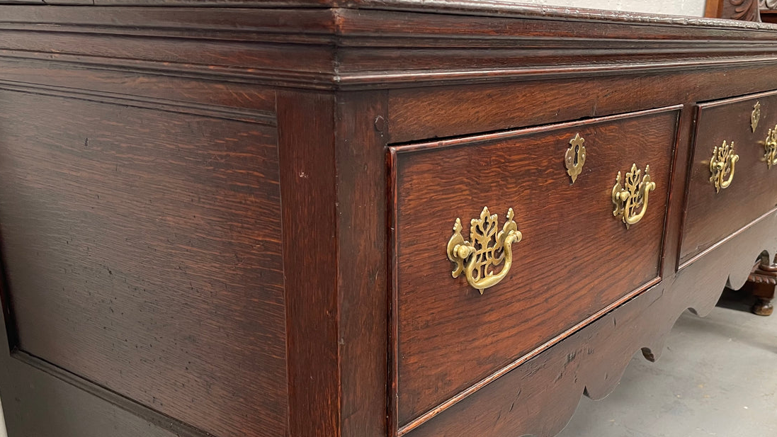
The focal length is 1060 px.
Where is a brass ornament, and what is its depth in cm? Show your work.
Pixel: (483, 249)
Endpoints: (466, 279), (510, 209)
Span in pixels = sqrt((510 - 466)**2 + (279 - 209)**2) = 83 px
Physical span ~ 8.8 cm
Distance = focal length * physical span / span in pixels = 1060 * 8.8 / 83 = 112.4 cm
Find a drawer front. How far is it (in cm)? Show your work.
Pixel: (533, 260)
Endpoints: (392, 359), (678, 110)
Span in pixels = sqrt((678 - 392)**2 + (359 - 110)**2) = 379 px
Physical span ~ 42.1 cm
Distance = focal length * physical span / span in pixels = 1060 * 42.1 / 379 = 117.7 cm
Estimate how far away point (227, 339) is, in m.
1.090
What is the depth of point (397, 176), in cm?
101.9
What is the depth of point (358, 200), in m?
0.991
